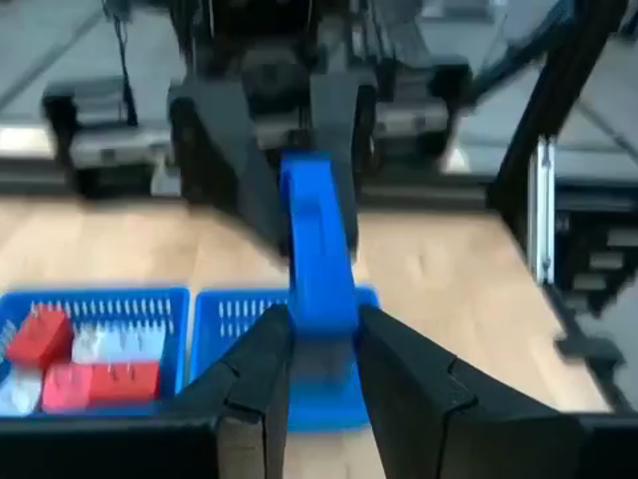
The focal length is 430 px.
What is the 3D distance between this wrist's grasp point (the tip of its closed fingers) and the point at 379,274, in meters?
0.32

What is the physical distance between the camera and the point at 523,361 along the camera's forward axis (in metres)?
0.38

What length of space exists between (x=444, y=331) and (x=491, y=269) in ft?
0.33

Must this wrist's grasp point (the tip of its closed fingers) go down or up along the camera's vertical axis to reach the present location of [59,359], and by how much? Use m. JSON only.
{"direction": "down", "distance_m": 0.066}

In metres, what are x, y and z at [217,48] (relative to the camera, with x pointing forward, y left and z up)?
(0.199, 0.048, 0.090)

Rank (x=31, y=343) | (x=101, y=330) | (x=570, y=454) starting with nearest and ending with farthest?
(x=570, y=454) < (x=31, y=343) < (x=101, y=330)

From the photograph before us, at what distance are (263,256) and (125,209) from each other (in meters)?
0.16

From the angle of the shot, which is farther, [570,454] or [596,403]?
[596,403]

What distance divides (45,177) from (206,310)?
273mm

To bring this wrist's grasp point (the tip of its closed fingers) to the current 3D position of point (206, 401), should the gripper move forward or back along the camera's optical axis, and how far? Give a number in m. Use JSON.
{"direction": "back", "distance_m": 0.050}

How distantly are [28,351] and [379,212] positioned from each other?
0.36 metres

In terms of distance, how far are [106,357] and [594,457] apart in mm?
314

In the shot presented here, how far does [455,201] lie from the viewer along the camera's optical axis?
1.687ft

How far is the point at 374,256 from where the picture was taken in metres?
0.44

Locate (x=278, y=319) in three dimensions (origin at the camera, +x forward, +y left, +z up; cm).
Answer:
(9.5, 0.9, -1.8)

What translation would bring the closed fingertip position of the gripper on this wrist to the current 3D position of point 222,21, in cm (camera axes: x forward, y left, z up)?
(8.5, 4.5, 12.0)

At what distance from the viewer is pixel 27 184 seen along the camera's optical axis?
44.0 centimetres

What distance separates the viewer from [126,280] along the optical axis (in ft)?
1.25

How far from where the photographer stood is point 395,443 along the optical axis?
0.08m

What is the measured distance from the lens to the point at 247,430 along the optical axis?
0.05 m

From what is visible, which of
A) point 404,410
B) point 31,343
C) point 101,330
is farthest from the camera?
point 101,330

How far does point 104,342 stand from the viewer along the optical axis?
0.989 ft

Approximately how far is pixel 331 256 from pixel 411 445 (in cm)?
4.4

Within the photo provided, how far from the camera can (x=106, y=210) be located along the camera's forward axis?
1.429 feet

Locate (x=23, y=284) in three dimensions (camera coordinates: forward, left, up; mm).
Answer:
(362, 266, -40)

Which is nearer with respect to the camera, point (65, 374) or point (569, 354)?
point (65, 374)

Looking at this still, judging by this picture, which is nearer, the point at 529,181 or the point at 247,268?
the point at 247,268
